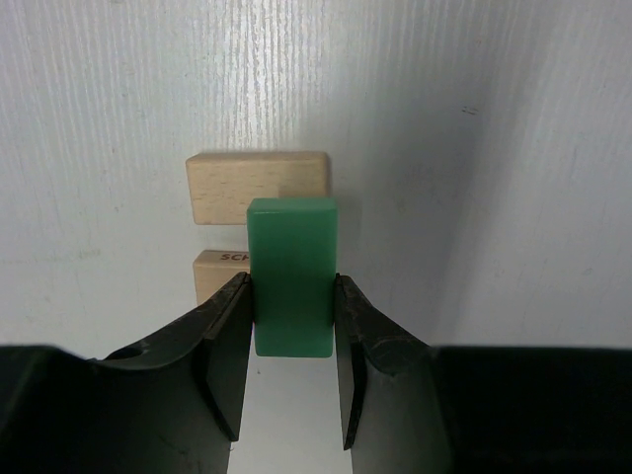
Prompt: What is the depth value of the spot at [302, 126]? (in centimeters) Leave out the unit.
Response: 16.9

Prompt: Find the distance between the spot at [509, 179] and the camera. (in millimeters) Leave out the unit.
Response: 170

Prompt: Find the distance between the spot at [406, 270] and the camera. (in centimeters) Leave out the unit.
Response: 19.1

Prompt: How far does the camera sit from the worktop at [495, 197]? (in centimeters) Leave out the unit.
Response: 17.4

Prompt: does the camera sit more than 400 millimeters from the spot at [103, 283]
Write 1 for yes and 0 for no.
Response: 0

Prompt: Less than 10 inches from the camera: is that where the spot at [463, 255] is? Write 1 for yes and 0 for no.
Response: 1

